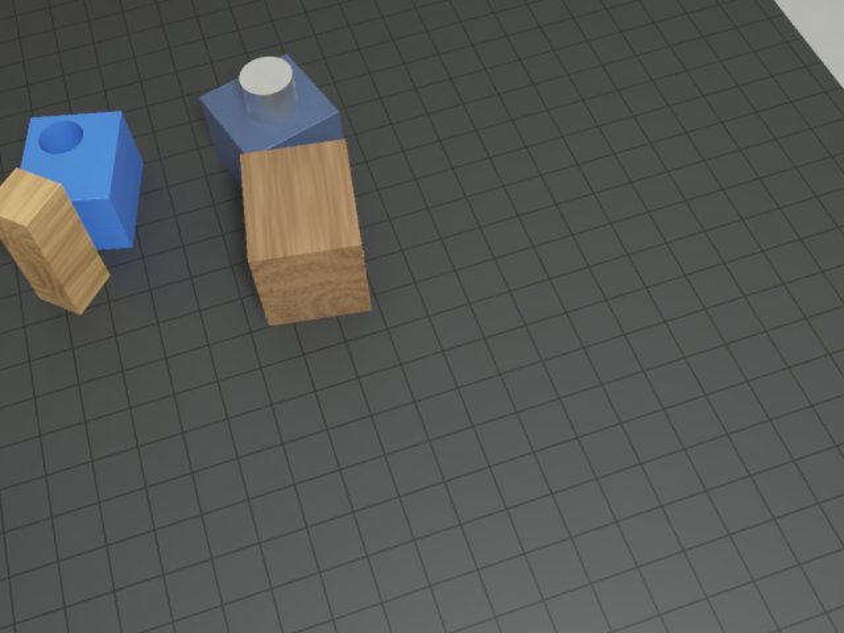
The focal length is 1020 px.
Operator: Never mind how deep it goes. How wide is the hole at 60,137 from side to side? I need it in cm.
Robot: About 3.0 centimeters.
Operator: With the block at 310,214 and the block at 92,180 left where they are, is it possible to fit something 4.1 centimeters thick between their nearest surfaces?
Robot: Yep.
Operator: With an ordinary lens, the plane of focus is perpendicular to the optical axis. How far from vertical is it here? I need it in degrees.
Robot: About 58 deg.
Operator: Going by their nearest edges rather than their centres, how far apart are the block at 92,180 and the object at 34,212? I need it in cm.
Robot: About 0.7 centimeters.
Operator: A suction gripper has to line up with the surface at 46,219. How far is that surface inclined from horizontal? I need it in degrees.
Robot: About 90 deg.
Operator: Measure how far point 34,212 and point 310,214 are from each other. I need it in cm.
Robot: About 16.1 centimeters.
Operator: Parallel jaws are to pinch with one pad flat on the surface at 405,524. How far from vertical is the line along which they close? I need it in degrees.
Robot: About 0 deg.
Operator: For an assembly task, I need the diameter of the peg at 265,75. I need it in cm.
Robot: About 3.5 centimeters.
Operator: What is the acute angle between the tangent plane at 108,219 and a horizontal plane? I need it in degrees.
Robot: About 90 deg.
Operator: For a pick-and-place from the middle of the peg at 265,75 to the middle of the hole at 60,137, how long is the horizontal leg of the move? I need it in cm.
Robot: About 14.5 centimeters.
